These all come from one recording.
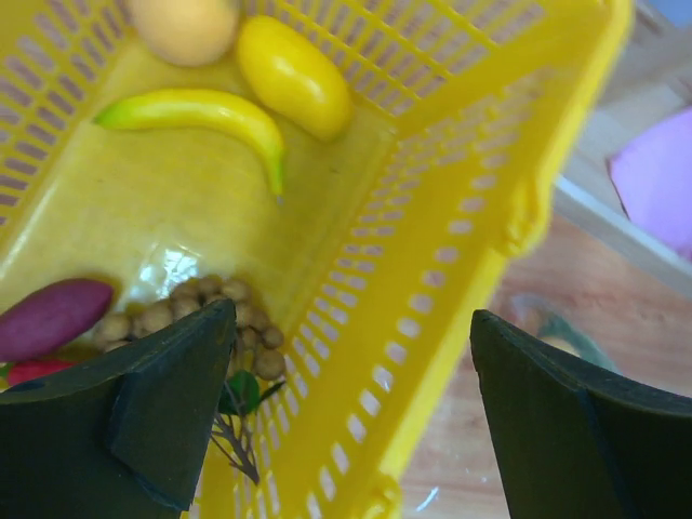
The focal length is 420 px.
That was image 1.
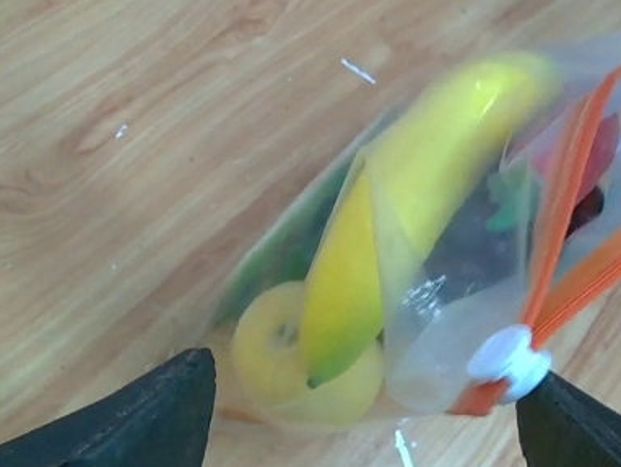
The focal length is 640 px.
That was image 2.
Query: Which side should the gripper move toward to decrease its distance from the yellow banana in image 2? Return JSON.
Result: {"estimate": "right"}
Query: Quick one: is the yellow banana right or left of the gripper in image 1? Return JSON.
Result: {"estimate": "left"}
